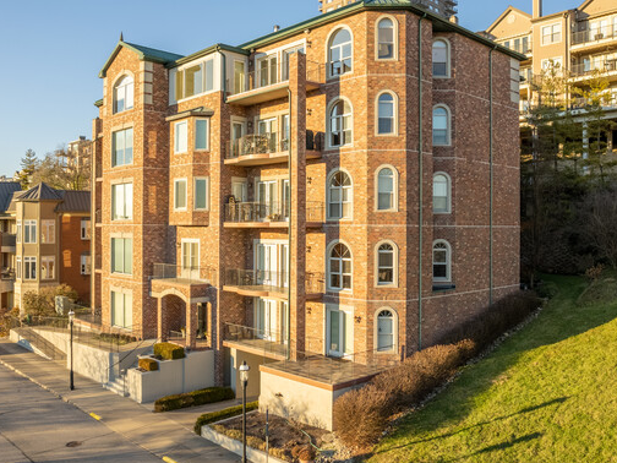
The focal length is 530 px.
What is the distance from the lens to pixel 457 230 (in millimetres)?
22907

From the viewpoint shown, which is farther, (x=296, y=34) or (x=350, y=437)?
(x=296, y=34)

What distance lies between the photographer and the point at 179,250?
2823cm

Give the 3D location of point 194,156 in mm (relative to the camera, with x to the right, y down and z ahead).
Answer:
(-5565, -3667, 25947)

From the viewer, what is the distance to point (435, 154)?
2273cm

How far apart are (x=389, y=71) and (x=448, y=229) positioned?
716 centimetres

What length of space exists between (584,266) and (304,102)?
1921cm

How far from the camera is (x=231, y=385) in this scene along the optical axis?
24.4 metres

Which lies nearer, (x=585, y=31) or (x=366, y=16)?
(x=366, y=16)

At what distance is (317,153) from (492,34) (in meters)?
34.3

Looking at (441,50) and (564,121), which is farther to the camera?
(564,121)

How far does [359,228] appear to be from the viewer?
20778 mm

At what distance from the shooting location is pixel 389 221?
2059 cm

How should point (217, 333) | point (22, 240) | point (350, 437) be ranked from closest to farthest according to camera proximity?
point (350, 437) < point (217, 333) < point (22, 240)

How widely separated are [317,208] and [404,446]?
33.3ft

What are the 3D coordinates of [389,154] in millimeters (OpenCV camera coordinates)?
(3180, -2983, 20531)

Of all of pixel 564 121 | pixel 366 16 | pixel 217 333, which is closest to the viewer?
pixel 366 16

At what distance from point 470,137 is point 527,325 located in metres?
9.00

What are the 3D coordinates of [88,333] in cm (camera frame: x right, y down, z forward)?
(-1256, 585, 3057)

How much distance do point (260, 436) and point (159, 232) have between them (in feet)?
46.9

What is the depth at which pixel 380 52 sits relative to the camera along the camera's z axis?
67.9 feet

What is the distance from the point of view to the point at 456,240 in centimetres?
2283

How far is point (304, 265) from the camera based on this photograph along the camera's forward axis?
2160 cm
